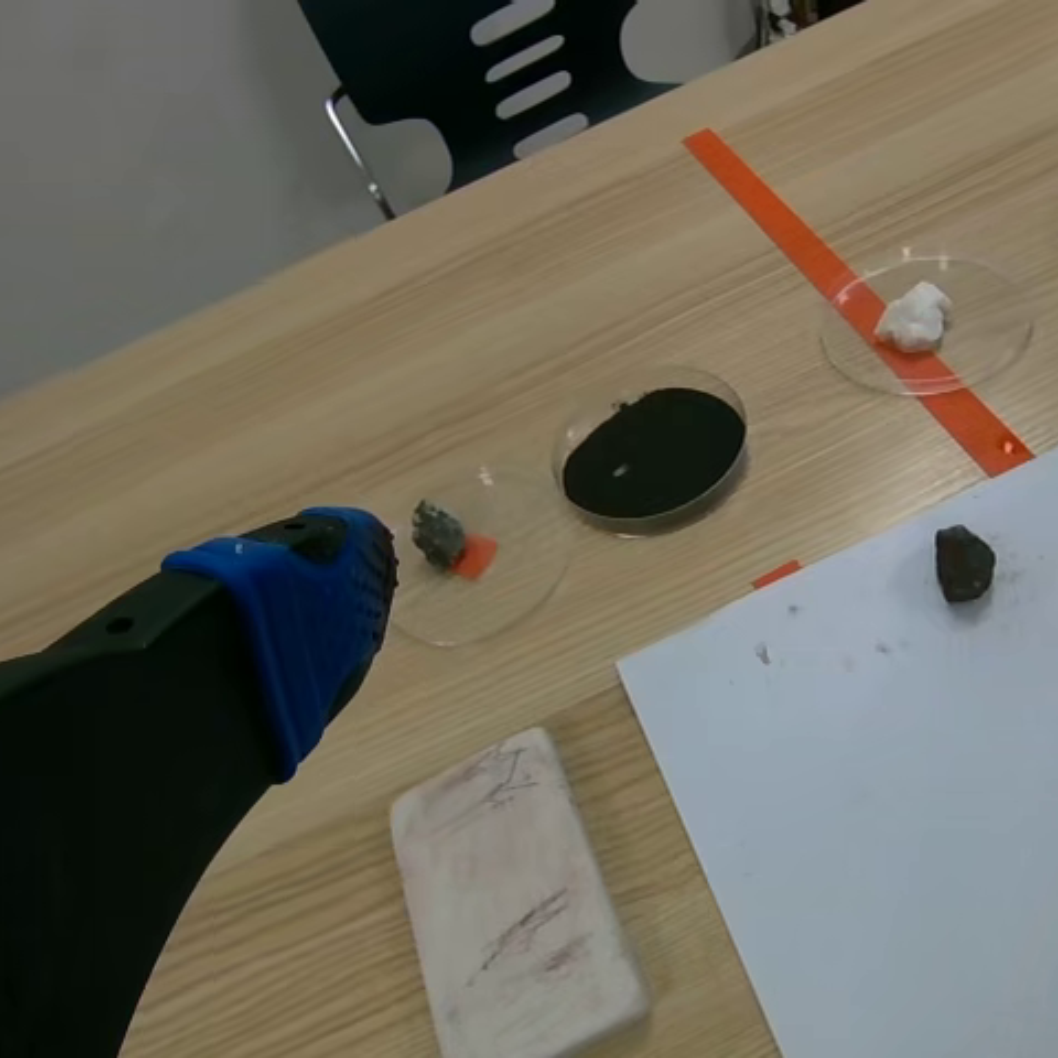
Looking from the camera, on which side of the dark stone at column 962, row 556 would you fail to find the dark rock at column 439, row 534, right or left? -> right
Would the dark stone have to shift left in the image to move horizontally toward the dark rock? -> yes
